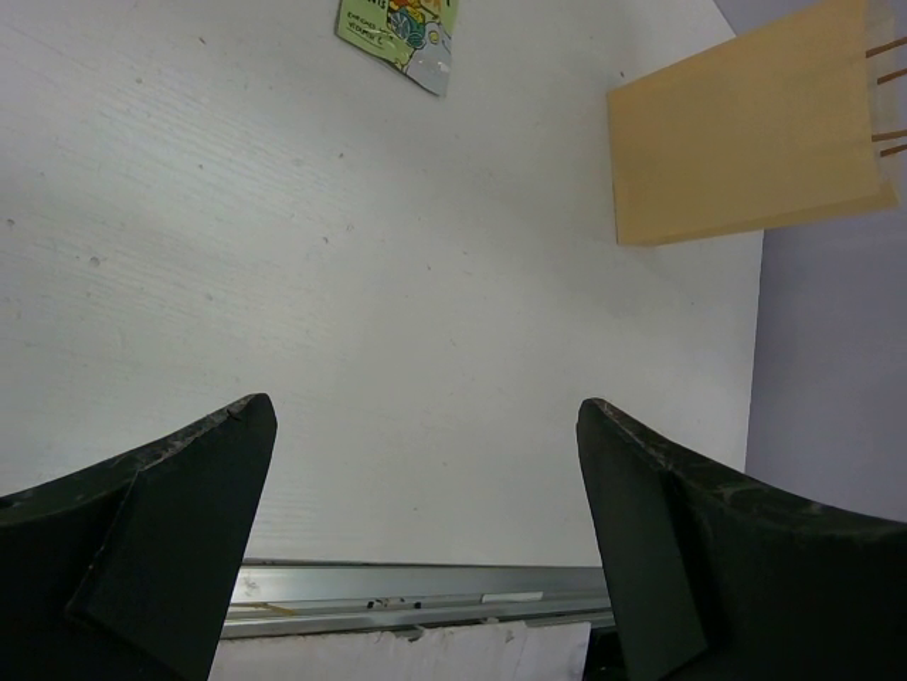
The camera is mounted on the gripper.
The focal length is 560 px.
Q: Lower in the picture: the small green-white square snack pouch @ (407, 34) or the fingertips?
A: The fingertips
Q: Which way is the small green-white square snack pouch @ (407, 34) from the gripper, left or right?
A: Left
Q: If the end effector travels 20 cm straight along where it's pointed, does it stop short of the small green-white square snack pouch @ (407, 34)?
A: Yes
